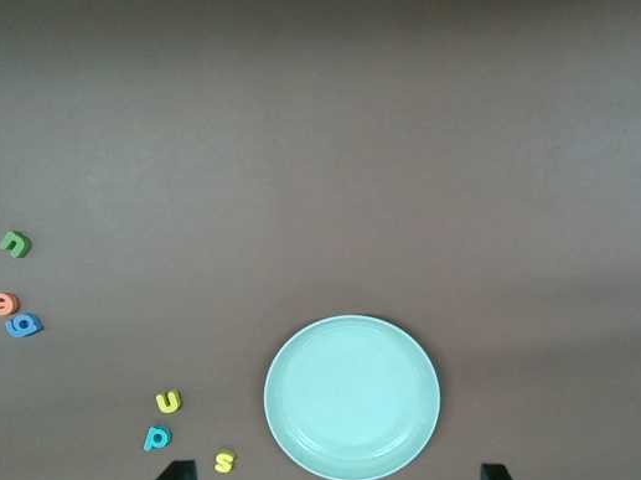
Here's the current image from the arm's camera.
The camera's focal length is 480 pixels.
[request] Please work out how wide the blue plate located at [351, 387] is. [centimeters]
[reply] That'd be about 19.7 centimeters.
